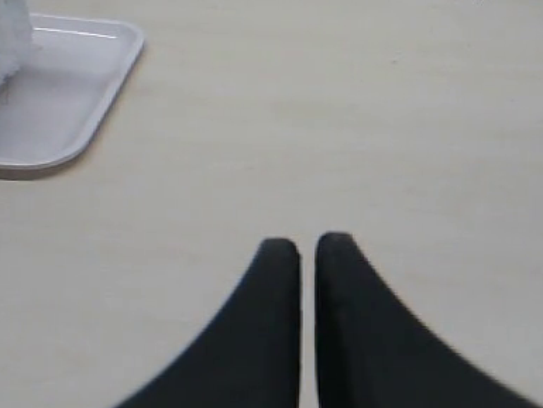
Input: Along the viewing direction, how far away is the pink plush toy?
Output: no pink plush toy in this image
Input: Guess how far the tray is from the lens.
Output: approx. 479 millimetres
